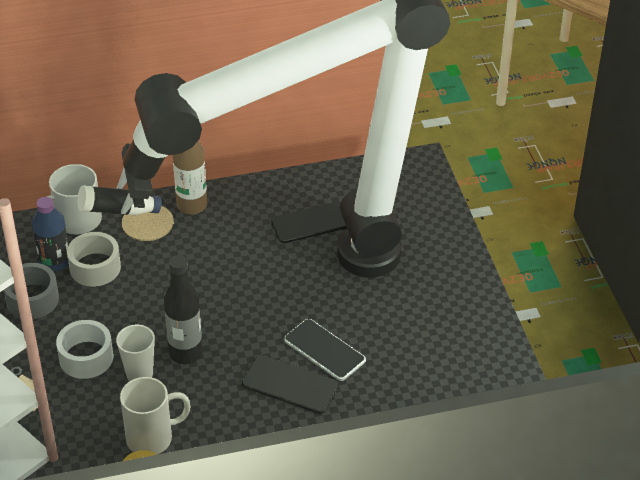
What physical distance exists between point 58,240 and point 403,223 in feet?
2.16

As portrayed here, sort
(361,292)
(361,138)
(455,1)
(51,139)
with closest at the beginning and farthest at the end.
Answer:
(361,292) < (51,139) < (361,138) < (455,1)

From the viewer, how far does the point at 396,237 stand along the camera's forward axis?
9.345 feet

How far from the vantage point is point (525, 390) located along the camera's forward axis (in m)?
2.07

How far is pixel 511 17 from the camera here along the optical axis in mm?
4394

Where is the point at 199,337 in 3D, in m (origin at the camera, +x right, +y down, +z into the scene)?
(-0.211, 0.171, 2.724)

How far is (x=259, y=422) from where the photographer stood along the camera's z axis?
2.66m

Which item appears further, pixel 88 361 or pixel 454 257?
pixel 454 257

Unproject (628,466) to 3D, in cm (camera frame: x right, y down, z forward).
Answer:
(44.5, 32.7, 224.2)

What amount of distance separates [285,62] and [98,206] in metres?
0.42

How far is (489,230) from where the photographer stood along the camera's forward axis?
425.8cm

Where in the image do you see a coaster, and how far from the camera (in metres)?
(148,225), 2.986 metres

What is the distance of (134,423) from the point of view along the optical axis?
8.359ft

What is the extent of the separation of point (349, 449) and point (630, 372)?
15.48 inches

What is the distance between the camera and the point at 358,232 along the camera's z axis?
110.86 inches

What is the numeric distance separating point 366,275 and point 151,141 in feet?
1.95

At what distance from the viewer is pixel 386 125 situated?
2674 millimetres

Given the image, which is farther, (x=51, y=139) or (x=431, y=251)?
(x=51, y=139)
